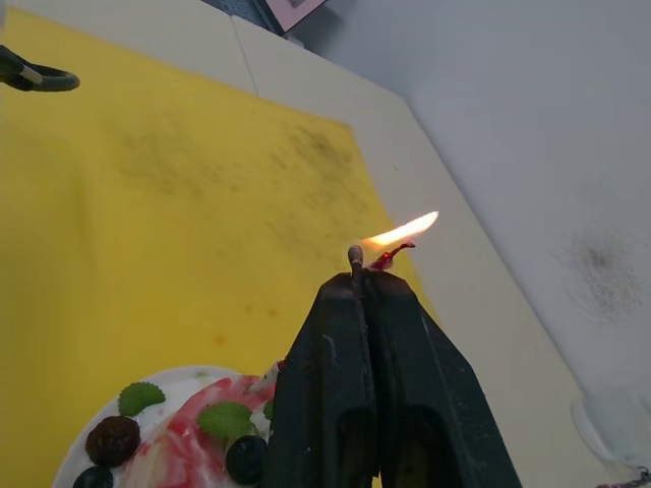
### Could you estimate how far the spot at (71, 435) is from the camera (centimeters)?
16.7

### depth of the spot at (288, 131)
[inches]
16.7

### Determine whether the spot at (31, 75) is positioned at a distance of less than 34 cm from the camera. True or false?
True

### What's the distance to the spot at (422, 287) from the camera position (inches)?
16.7

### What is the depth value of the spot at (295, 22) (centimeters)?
87.5

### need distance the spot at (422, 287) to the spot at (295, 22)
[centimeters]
73.2

